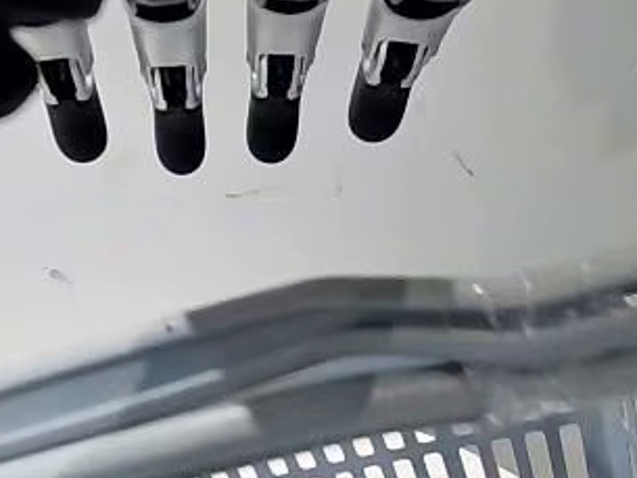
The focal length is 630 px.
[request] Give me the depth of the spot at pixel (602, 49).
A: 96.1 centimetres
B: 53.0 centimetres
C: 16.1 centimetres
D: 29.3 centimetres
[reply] B
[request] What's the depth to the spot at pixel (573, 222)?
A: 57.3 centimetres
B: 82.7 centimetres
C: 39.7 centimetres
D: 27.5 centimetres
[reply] A
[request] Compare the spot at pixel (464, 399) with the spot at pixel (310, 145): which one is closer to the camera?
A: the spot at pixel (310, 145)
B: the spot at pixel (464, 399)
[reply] B
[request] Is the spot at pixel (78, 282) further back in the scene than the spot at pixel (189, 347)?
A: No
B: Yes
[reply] B
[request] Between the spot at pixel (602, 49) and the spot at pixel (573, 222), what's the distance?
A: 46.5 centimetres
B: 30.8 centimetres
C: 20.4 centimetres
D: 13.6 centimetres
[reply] D
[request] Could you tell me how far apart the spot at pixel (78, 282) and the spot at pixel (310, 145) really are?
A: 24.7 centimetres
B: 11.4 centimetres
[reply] A
